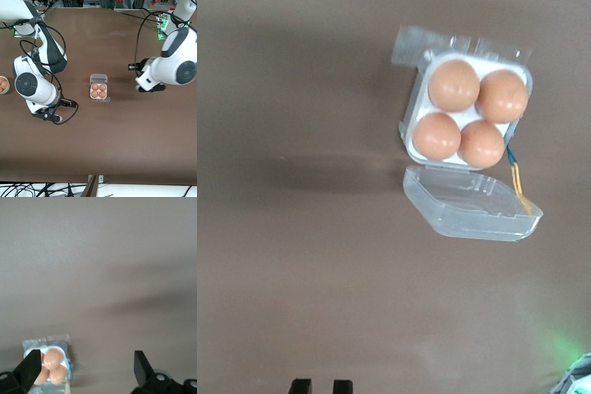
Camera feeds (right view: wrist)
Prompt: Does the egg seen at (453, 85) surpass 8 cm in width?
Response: No.

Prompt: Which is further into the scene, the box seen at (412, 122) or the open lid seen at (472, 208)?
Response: That would be the box.

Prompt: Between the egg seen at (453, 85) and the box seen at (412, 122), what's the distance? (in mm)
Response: The distance is about 49 mm.

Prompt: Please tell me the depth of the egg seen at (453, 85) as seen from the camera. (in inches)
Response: 13.0 in or so.

